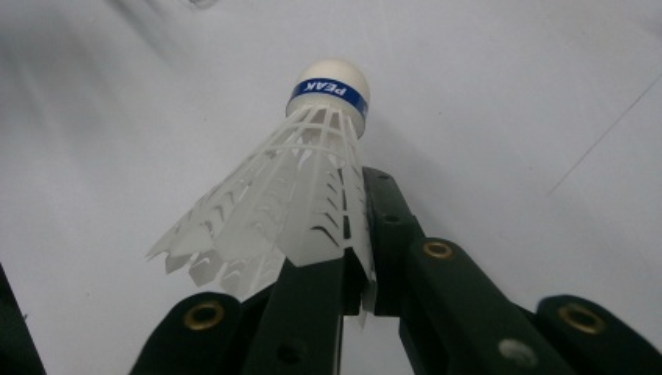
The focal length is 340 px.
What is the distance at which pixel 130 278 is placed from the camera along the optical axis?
6.15 inches

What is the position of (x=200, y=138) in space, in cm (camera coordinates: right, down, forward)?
(-6.9, -2.6, 18.2)

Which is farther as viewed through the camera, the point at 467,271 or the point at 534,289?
the point at 534,289

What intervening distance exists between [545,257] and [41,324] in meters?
0.22

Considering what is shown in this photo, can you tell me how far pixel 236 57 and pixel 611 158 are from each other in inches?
7.79

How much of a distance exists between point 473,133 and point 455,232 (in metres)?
0.05

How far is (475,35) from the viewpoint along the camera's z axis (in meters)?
0.18

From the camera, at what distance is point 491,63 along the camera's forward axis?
17.6 cm

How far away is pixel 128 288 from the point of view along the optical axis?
0.15 metres

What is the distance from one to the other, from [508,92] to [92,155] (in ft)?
0.73

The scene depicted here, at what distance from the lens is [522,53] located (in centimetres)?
17.6

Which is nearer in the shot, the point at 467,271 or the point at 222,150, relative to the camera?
the point at 467,271

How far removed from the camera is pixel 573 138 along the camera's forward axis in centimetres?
15.4

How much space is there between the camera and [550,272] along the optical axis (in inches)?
5.28

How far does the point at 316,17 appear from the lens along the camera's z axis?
20.4 centimetres

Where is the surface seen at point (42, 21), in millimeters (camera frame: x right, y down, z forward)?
(-202, -117, 238)

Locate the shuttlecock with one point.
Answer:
(289, 203)

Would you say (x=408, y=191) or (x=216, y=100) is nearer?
(x=408, y=191)
